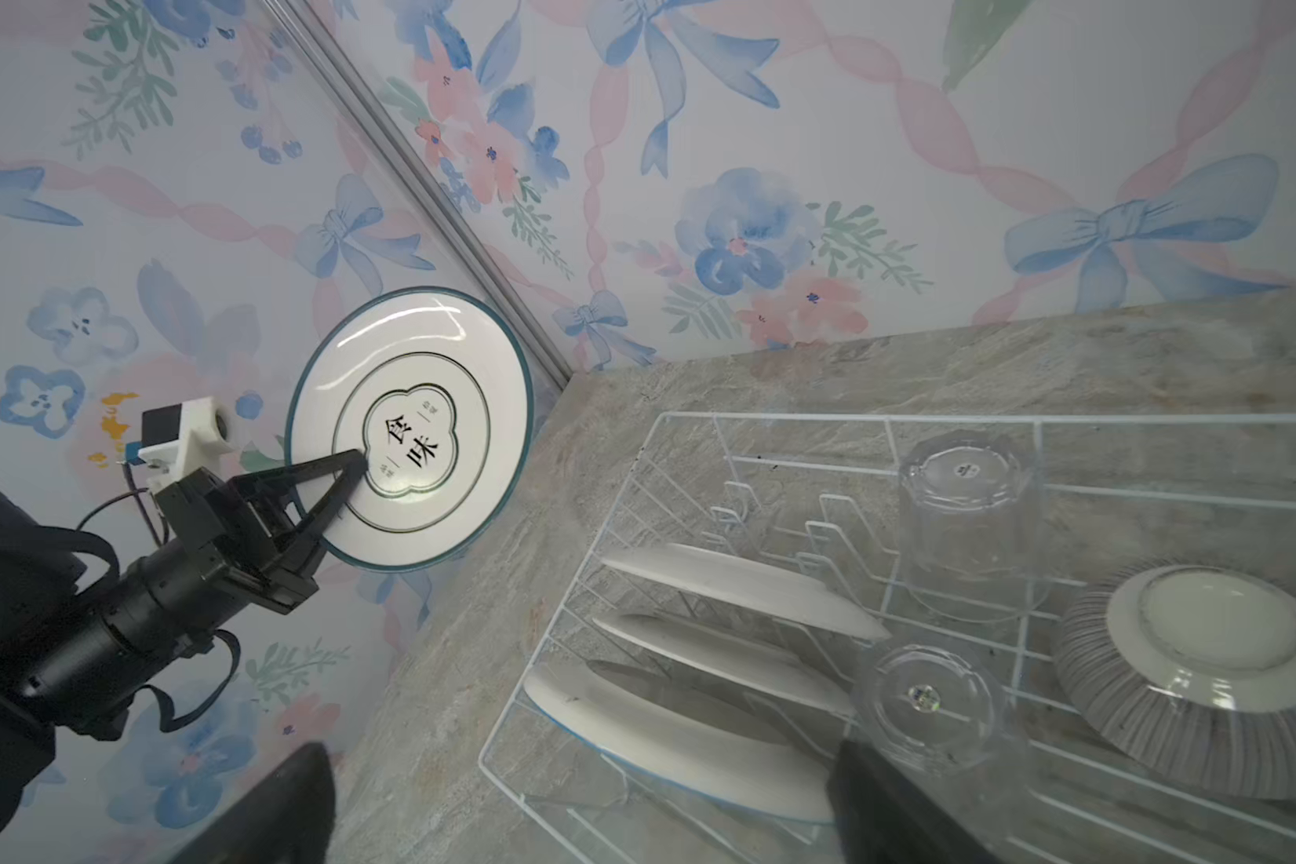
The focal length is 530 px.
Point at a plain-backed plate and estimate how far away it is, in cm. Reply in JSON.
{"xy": [745, 583], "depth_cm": 30.4}
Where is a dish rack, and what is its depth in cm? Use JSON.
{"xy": [1200, 845], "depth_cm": 26.0}
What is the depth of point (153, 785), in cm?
57.2
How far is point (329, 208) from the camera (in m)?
0.679
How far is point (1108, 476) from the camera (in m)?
0.378
